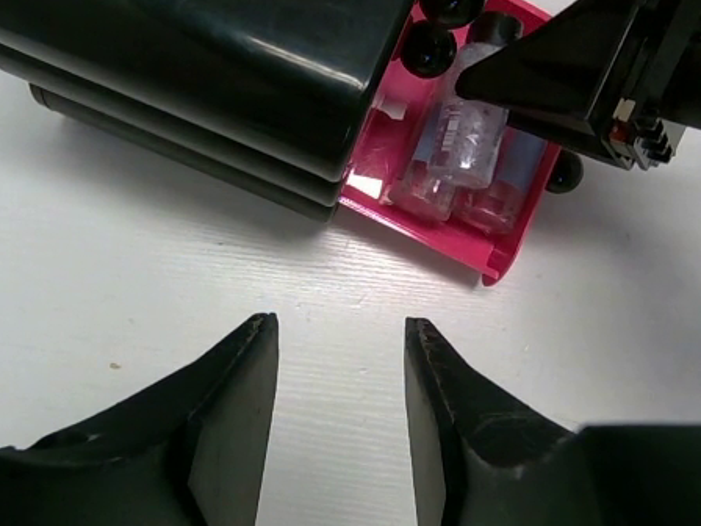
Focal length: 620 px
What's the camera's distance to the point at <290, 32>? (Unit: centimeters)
That's 23.8 centimeters.
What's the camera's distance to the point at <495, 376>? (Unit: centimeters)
That's 40.6 centimeters.
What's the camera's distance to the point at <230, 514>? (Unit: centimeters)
That's 10.1 centimeters.
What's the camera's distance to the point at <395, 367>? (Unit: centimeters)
That's 40.2 centimeters.
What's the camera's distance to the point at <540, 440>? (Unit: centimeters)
That's 7.5 centimeters.
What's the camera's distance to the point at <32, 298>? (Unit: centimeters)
That's 38.9 centimeters.
